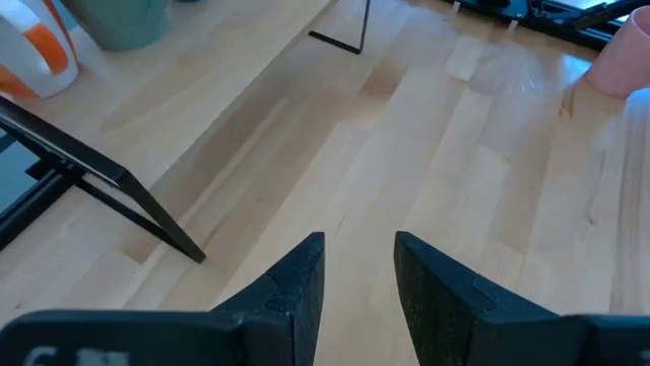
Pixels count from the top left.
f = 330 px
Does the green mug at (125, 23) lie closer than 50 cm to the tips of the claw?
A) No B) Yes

B)

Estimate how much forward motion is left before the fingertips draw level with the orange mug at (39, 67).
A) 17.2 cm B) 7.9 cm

A)

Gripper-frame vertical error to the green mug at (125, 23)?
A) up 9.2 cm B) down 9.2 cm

A)

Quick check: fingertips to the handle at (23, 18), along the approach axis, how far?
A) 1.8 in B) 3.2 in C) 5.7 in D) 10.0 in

C)

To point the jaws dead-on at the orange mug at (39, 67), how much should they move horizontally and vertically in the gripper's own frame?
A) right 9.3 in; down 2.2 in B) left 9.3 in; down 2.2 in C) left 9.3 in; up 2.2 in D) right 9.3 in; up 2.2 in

C)

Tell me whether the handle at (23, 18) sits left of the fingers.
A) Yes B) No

A)

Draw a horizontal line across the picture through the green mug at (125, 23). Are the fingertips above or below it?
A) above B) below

B)

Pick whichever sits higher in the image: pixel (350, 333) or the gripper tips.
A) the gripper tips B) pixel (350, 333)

A)

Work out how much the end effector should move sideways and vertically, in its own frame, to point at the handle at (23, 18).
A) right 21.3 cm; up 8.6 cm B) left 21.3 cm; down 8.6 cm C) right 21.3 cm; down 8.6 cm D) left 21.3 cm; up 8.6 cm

D)

